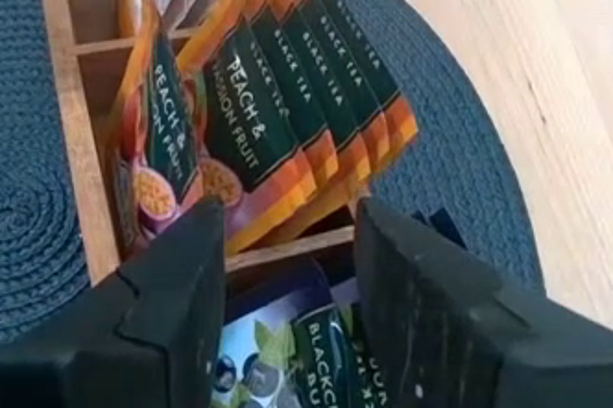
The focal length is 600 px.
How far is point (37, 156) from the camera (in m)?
0.221
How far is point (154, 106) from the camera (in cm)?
16.0
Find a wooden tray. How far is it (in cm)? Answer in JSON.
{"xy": [87, 52], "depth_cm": 18.6}
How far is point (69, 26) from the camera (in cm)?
19.1
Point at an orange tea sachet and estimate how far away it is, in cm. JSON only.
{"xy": [257, 172], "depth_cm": 16.2}
